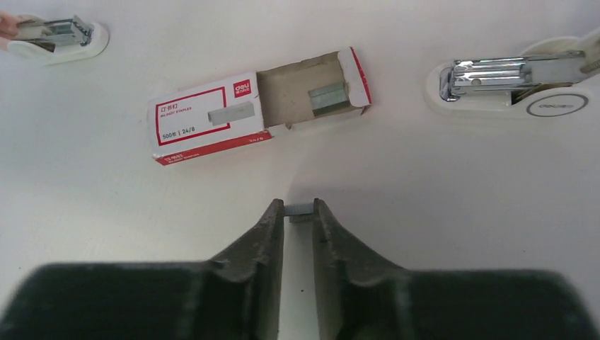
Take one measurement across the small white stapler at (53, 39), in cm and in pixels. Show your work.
Real span: about 3.1 cm
Edge pixels: (52, 63), (54, 20)
Apparent span = sqrt((54 - 52)^2 + (63 - 20)^2) = 43 px
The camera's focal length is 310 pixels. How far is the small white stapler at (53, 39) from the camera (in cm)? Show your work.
Depth = focal length * real span / apparent span = 310 * 3.1 / 43 = 22.3 cm
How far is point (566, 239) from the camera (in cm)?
12.9
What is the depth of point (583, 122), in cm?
14.0
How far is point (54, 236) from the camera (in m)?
0.188
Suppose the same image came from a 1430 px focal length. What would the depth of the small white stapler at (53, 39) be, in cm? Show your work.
Depth = focal length * real span / apparent span = 1430 * 3.1 / 43 = 103.1 cm
